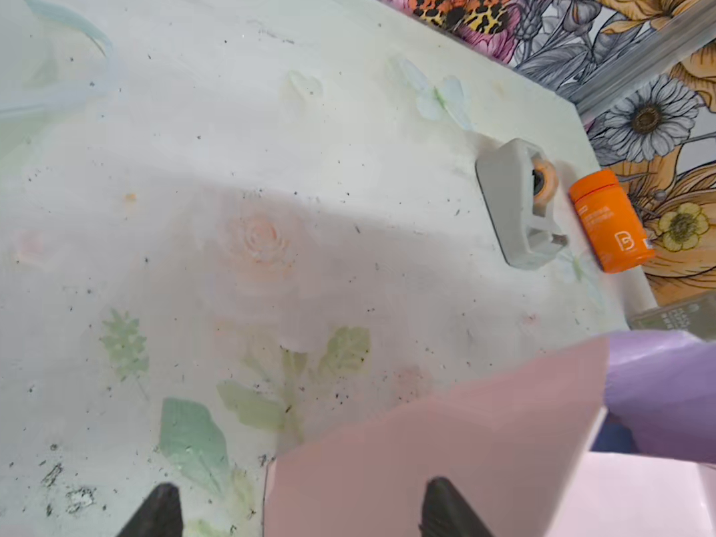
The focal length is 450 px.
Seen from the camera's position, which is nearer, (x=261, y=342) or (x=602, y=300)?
(x=261, y=342)

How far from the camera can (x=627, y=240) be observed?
0.553m

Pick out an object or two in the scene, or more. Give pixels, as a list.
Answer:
- gift box (614, 436)

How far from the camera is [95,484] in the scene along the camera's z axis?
199 mm

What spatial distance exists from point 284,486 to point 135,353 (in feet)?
0.332

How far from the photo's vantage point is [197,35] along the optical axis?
33.8 centimetres

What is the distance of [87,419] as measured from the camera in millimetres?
205

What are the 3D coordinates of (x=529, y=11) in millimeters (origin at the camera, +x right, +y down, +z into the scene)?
(230, -330, 637)

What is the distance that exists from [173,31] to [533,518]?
35.8 cm

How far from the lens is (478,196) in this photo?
489mm

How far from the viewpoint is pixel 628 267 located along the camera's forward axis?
0.574 m

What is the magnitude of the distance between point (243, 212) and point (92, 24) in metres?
0.159

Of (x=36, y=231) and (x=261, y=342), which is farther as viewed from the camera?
(x=261, y=342)

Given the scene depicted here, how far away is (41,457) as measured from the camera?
0.622 ft

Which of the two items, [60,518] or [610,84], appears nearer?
[60,518]

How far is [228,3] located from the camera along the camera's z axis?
372 mm

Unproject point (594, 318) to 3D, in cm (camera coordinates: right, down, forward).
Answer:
(25.5, 5.0, 53.2)

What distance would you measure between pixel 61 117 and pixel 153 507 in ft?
0.826
